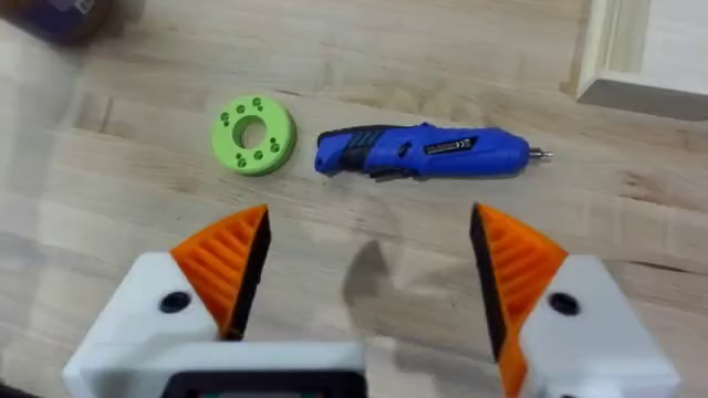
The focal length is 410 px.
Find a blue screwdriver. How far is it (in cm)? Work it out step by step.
Position in the image: (424, 150)
Endpoints: (318, 150), (543, 150)
Size in the image = 543 − 318 = 225 px
Real size ≈ 22.2 cm
Depth = focal length × real size ÷ size in the image = 410 × 22.2 ÷ 225 = 40.5 cm
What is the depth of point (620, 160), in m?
0.393
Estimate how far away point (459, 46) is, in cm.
43.9
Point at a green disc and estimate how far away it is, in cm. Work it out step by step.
Position in the image: (257, 160)
Endpoints: (234, 169), (275, 101)
Size in the image = √((275 − 234)² + (169 − 101)²) = 79 px
Real size ≈ 8.5 cm
Depth = focal length × real size ÷ size in the image = 410 × 8.5 ÷ 79 = 44.1 cm
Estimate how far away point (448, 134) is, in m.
0.382
